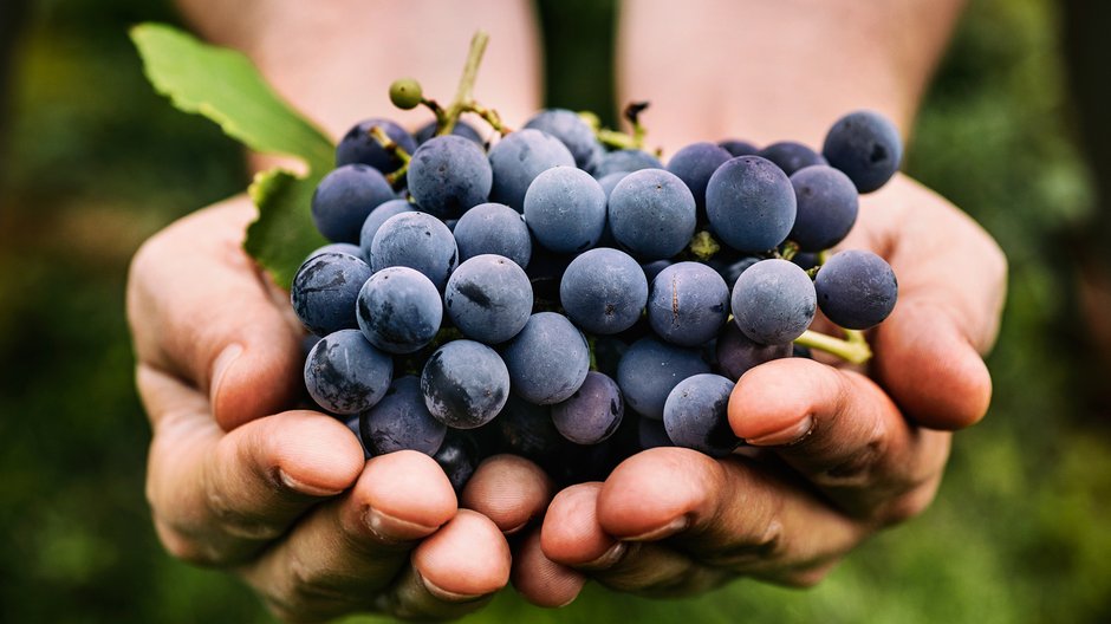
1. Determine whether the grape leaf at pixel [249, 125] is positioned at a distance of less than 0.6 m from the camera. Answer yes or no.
Yes.
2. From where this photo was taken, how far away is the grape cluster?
0.227 m.
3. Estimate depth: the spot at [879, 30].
0.383 m.
